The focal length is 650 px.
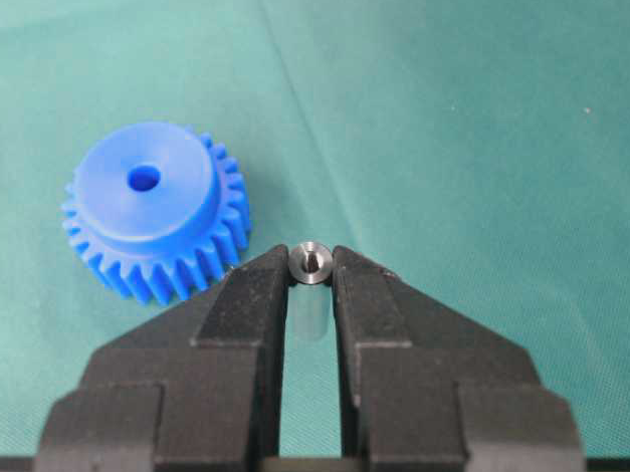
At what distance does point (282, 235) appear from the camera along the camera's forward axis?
0.305 m

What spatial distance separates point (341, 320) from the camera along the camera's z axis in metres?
0.129

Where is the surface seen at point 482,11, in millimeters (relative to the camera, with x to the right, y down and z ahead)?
(93, -125, 365)

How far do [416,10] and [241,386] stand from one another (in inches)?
12.73

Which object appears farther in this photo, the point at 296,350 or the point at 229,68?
the point at 229,68

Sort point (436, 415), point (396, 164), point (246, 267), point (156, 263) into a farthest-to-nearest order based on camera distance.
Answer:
point (396, 164) → point (156, 263) → point (246, 267) → point (436, 415)

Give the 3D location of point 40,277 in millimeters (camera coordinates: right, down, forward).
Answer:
(-126, 19, 300)

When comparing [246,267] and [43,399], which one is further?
[43,399]

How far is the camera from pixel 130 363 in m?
0.088

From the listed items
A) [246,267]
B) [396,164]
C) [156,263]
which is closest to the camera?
[246,267]

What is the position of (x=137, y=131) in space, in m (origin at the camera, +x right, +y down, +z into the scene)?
(-0.077, -0.045, 0.281)

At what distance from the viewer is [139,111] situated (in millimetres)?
342

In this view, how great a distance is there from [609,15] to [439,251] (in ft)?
0.578

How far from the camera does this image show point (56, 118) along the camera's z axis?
13.48 inches

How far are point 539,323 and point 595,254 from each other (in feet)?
0.146

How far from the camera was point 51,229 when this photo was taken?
0.311m

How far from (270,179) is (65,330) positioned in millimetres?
117

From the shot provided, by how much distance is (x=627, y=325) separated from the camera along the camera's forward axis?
0.278m

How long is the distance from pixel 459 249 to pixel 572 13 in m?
0.162

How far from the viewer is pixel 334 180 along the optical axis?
0.318 m

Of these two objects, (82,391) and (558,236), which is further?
(558,236)

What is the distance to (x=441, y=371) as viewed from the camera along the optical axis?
8.8 cm

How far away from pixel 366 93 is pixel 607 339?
166 mm
